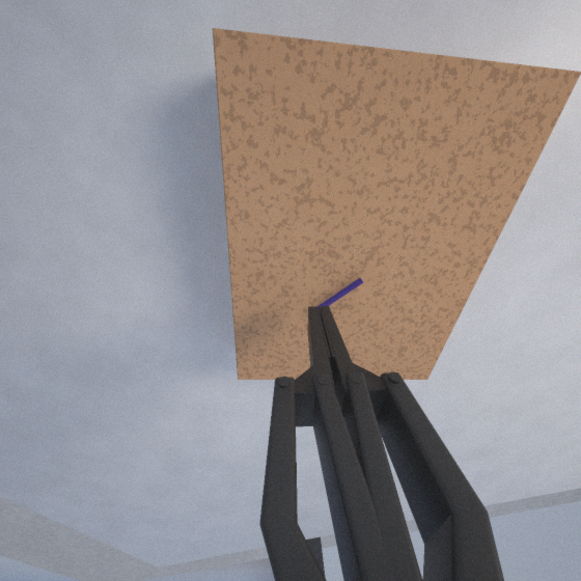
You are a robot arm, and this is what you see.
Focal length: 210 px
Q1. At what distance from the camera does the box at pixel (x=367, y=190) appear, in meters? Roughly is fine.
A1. I'd estimate 0.13 m.

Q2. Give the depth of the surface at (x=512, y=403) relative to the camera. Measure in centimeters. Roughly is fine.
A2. It's about 30 cm away.

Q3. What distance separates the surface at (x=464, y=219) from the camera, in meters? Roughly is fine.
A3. Estimated at 0.14 m.

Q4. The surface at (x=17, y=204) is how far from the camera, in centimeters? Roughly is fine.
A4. Close to 16 cm.

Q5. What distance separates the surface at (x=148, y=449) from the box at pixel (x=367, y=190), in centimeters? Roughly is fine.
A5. The distance is about 42 cm.

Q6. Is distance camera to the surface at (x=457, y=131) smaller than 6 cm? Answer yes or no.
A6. no

